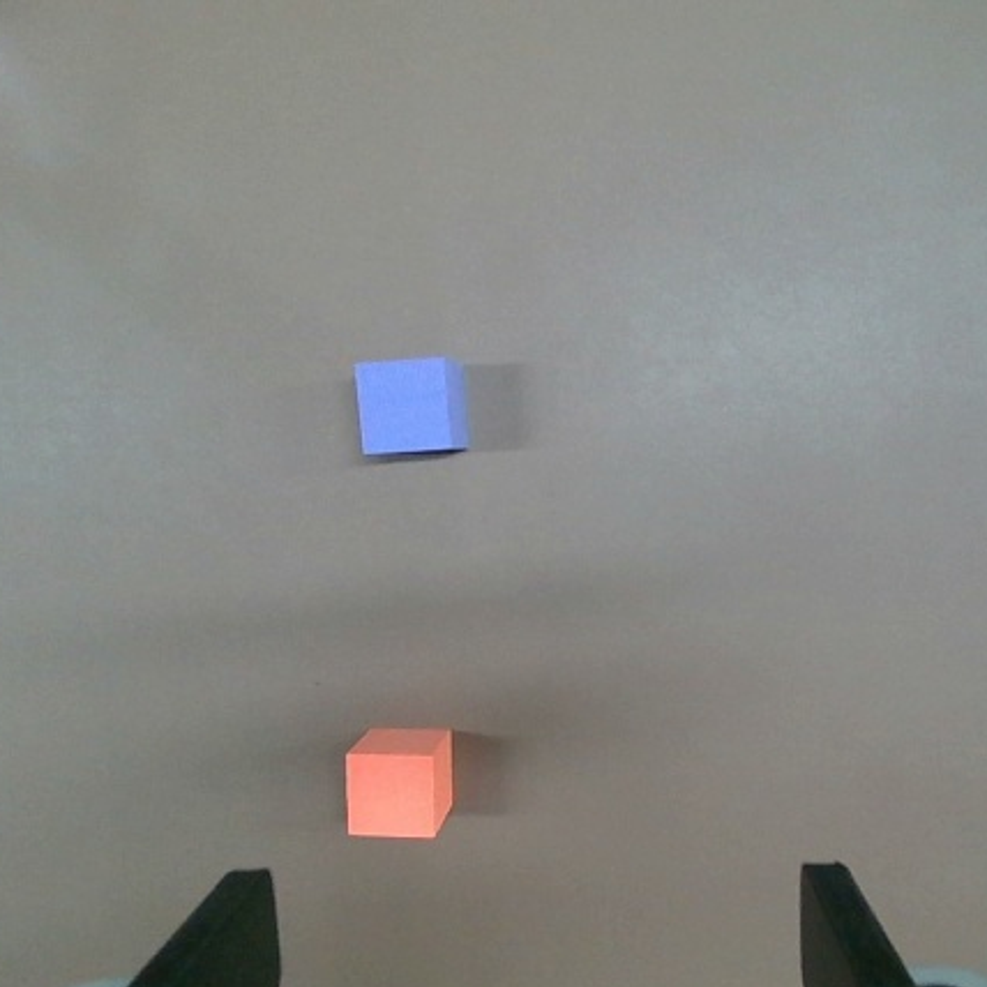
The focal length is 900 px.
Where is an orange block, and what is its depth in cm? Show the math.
Pixel: (400, 782)
Opposite edges: (398, 729), (398, 838)
Size in the image = 838 - 729 = 109 px
Real size ≈ 7.7 cm
Depth = focal length × real size / size in the image = 900 × 7.7 / 109 = 63.6 cm
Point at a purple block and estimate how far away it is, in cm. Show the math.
Pixel: (409, 407)
Opposite edges: (409, 361), (414, 455)
Size in the image = √((414 - 409)² + (455 - 361)²) = 94 px
Real size ≈ 6.1 cm
Depth = focal length × real size / size in the image = 900 × 6.1 / 94 = 58.4 cm
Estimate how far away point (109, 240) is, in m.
0.635
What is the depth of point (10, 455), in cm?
66.2
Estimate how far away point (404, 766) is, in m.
0.617
